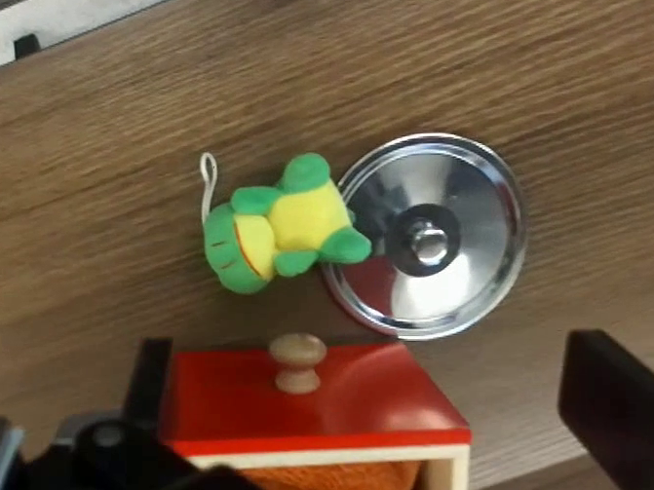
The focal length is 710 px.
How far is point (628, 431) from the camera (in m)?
0.14
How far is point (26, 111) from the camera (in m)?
0.30
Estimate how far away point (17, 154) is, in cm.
31.0
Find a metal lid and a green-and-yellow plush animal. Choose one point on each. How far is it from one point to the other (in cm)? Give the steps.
Metal lid: at (431, 195), depth ~ 31.9 cm
Green-and-yellow plush animal: at (279, 229), depth ~ 29.5 cm
Offset across the image ~ 7.1 cm
Depth offset = 31.9 - 29.5 = 2.4 cm
Distance = sqrt(offset across the image**2 + depth offset**2) = sqrt(7.1**2 + 2.4**2) = 7.5 cm
